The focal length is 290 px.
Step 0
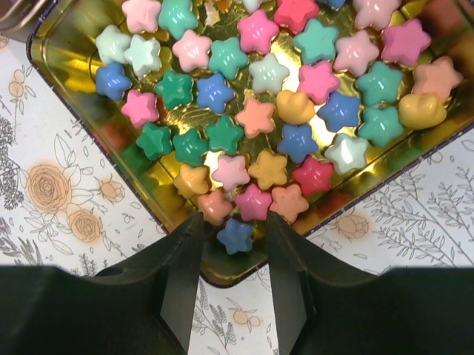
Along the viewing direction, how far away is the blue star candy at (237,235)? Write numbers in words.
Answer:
seven inches
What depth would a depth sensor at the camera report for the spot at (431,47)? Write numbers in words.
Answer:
six inches
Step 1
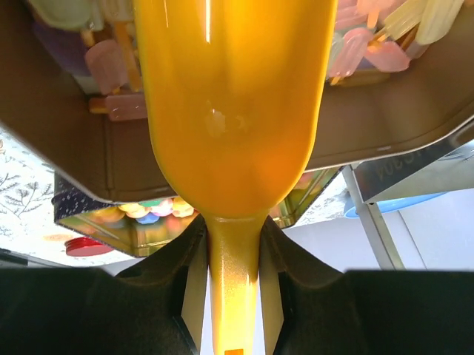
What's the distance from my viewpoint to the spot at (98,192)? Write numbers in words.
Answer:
five inches
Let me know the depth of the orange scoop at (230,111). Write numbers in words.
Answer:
four inches
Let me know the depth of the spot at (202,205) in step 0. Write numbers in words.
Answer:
seven inches
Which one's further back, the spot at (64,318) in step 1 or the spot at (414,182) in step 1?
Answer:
the spot at (414,182) in step 1
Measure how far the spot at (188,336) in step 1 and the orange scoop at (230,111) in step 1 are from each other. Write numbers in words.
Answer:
three inches
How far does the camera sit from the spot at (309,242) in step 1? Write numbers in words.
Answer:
twenty-six inches
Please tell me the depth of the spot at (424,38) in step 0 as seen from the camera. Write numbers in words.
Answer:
six inches
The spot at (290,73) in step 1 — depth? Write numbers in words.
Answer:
four inches
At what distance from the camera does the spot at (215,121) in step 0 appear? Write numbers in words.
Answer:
seven inches
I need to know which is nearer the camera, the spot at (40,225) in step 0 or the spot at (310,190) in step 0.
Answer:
the spot at (310,190) in step 0
